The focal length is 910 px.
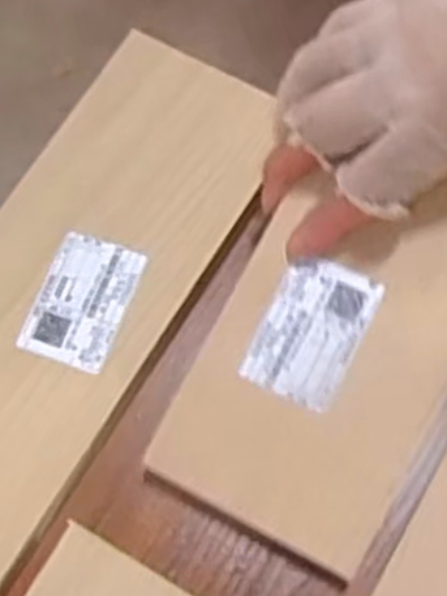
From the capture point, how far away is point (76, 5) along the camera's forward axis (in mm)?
1183

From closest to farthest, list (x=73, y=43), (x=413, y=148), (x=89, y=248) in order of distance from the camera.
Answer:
(x=413, y=148) → (x=89, y=248) → (x=73, y=43)

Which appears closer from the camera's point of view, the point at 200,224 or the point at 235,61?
the point at 200,224

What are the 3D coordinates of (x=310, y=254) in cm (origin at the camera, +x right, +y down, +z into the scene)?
(3.6, -1.7, 38.5)

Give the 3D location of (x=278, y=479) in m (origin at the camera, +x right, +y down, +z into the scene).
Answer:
(0.023, 0.075, 0.371)

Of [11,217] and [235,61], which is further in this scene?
[235,61]

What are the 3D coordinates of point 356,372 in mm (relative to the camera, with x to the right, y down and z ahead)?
(55, 32, 380)

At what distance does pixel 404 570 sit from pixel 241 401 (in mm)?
96

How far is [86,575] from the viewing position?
1.176 feet

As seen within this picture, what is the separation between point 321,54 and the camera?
382 mm

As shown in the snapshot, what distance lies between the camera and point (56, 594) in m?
0.355

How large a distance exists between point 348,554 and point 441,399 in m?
0.075

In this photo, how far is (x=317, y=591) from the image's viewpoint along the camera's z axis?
1.193 feet

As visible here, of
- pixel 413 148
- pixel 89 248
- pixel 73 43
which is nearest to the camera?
pixel 413 148

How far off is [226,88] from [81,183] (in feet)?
0.275

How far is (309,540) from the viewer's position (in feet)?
1.186

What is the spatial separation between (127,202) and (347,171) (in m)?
0.109

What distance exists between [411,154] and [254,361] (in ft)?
0.338

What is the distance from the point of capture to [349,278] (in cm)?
38.3

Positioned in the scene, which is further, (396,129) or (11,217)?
(11,217)

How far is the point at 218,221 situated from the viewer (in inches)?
16.54

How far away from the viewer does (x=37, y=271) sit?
41.1 cm

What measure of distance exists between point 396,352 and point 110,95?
18.8 cm
